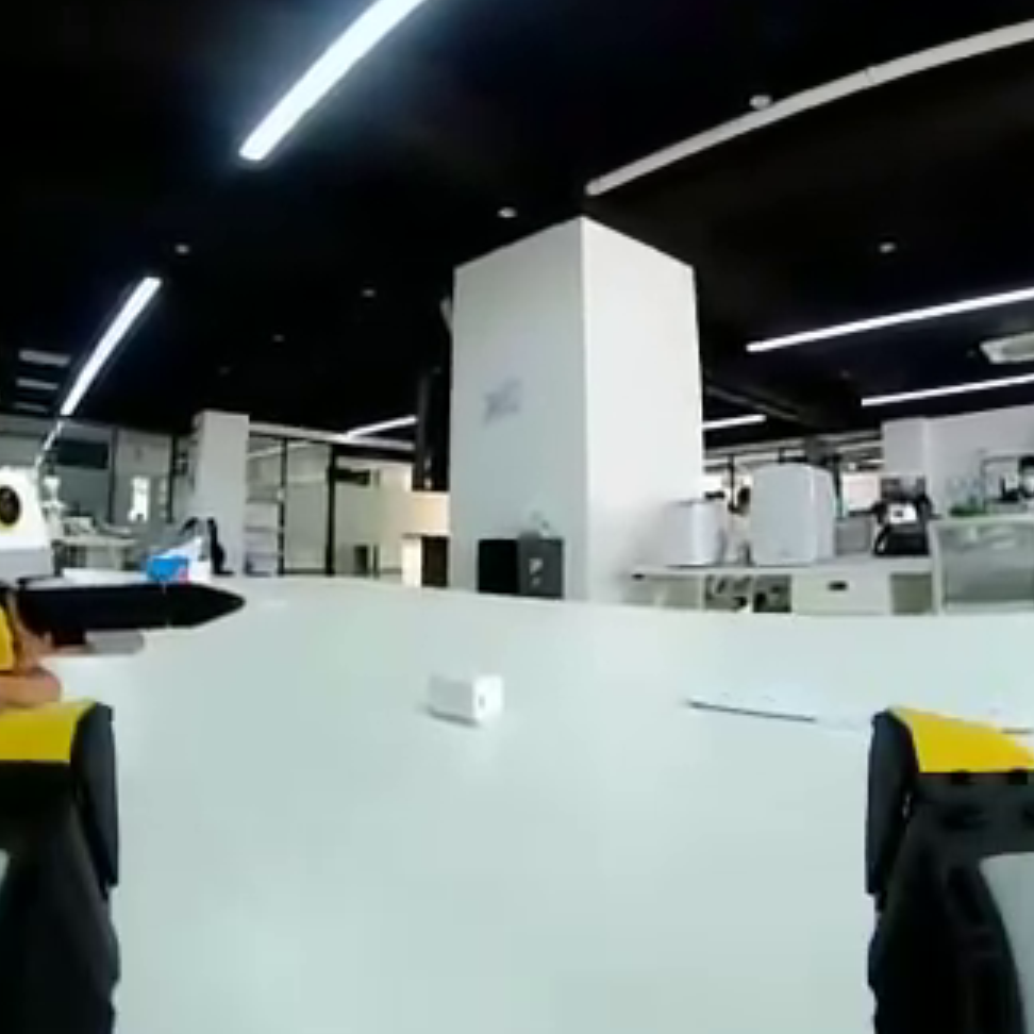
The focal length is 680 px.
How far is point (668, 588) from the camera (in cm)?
304.9
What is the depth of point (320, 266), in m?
4.281
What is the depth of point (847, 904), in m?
0.182
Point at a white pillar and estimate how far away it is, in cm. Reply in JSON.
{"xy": [576, 343], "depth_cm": 341.4}
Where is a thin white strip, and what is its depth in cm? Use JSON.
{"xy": [805, 103], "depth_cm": 247.8}
